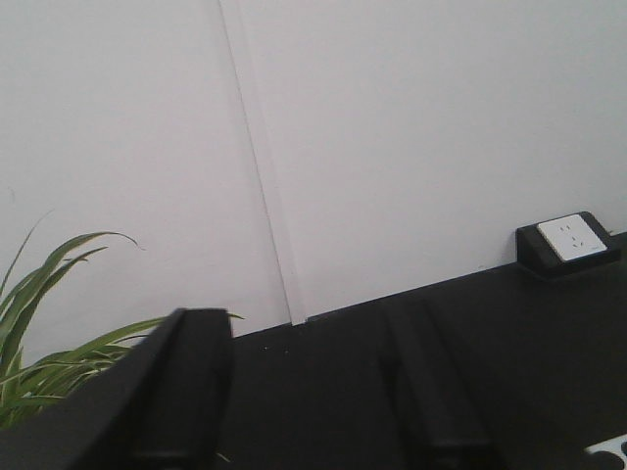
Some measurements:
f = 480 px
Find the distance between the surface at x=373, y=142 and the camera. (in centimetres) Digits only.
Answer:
80.0
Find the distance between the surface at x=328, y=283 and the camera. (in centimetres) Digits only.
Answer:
85.6
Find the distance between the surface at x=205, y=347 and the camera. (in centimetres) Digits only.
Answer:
10.1
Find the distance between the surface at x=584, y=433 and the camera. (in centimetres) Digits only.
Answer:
53.6
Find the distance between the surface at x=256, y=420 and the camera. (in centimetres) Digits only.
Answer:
64.3
